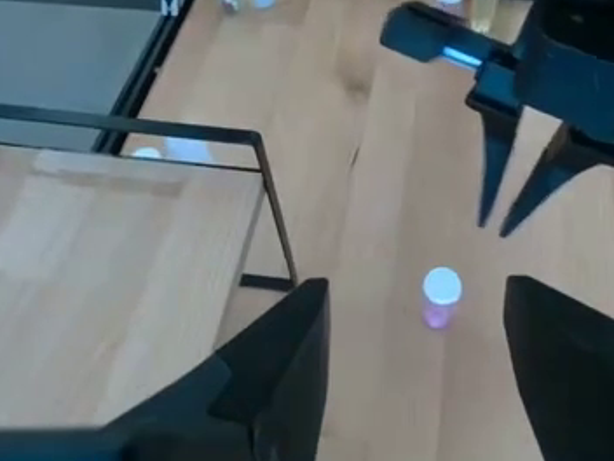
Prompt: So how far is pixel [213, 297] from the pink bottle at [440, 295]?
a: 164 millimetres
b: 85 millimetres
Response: a

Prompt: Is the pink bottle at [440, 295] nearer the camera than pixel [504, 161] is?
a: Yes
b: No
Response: b

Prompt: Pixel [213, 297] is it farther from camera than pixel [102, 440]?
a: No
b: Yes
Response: b

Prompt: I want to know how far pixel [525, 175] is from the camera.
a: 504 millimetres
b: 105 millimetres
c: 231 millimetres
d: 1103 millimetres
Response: a

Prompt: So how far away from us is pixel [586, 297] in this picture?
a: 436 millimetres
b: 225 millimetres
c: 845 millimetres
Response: a

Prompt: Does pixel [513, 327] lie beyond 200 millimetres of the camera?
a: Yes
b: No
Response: b

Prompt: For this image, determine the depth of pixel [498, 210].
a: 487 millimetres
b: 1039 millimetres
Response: a

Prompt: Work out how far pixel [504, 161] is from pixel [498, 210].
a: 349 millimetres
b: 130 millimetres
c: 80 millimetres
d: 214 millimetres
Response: d

